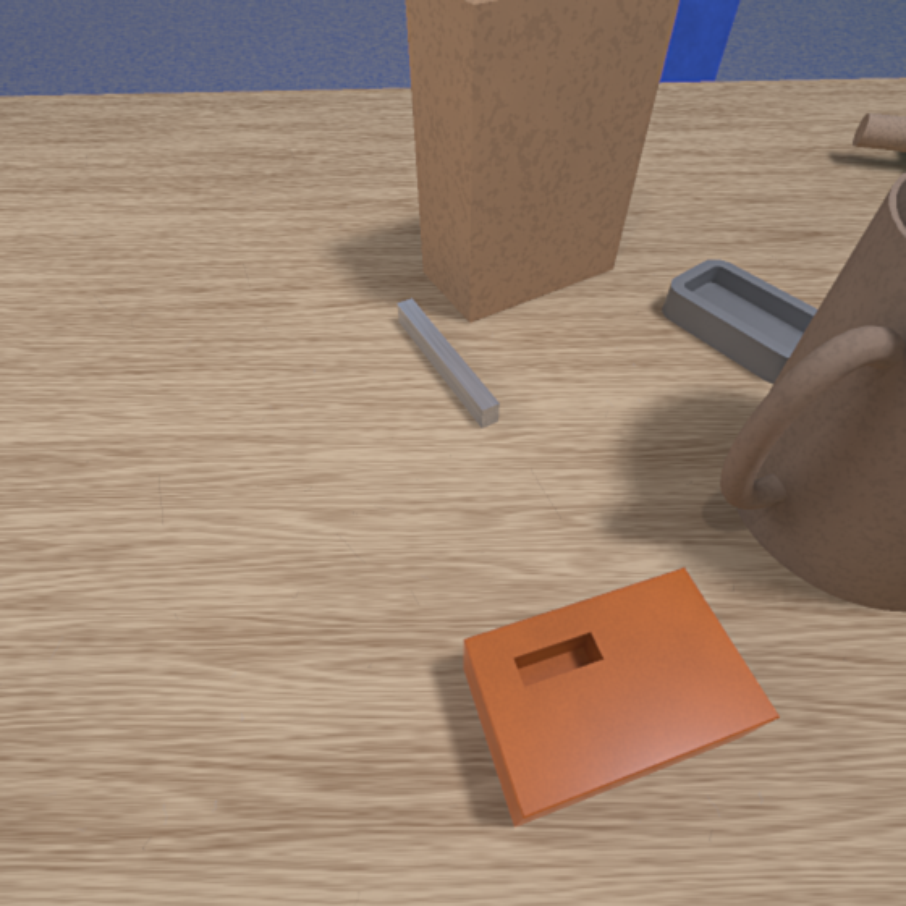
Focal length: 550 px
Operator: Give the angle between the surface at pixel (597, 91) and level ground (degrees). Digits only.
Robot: 90
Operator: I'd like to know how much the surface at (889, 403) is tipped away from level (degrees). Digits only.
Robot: 89
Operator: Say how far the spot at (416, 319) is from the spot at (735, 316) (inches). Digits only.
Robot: 7
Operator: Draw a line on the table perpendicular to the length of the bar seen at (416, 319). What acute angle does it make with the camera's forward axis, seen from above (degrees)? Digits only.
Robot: 61
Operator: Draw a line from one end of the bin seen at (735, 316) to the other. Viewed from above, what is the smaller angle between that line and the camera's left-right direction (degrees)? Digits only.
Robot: 53
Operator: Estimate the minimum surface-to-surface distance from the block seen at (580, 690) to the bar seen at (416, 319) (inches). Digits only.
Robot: 4
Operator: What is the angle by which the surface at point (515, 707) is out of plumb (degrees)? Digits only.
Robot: 90
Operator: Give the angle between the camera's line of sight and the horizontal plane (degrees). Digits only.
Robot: 52
